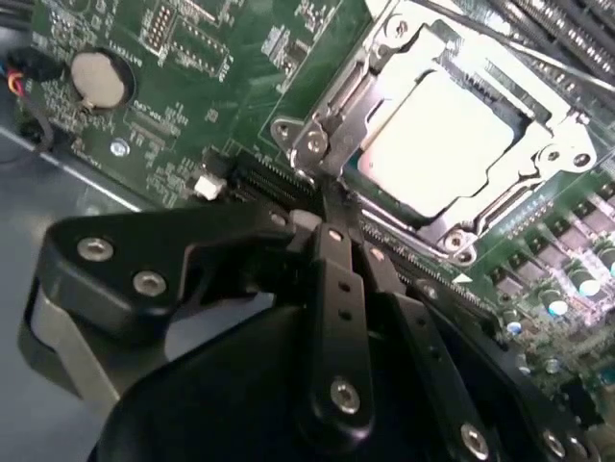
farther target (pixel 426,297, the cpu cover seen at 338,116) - the cpu cover seen at 338,116
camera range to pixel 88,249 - 7.0 centimeters
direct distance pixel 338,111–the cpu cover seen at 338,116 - 0.2 centimeters
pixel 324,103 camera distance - 13.3 centimeters
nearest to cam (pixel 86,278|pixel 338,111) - pixel 86,278
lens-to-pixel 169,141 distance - 15.4 centimeters
